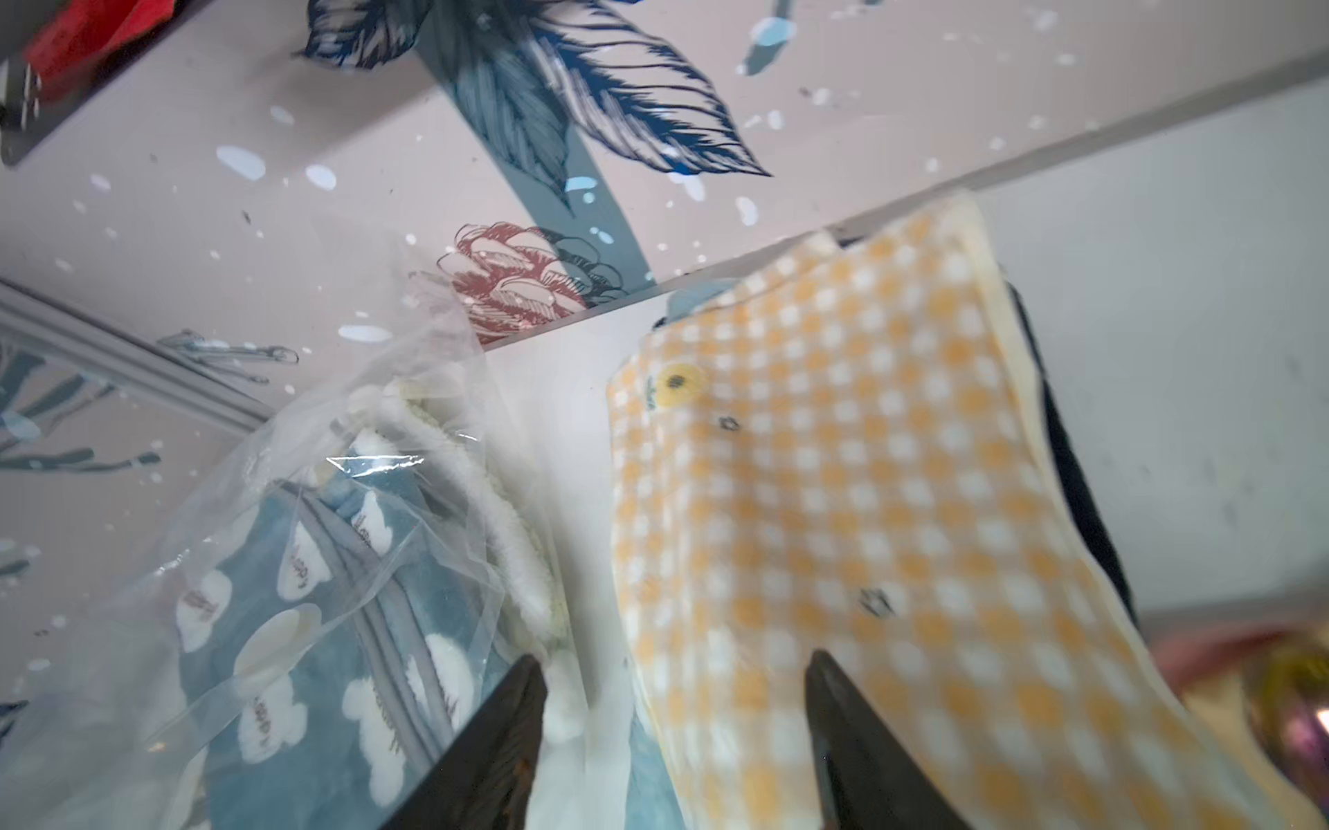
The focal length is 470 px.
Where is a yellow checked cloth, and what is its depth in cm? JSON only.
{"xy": [826, 467], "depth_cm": 24.5}
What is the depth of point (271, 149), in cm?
40.3
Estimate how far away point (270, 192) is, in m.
0.433
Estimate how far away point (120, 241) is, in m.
0.466
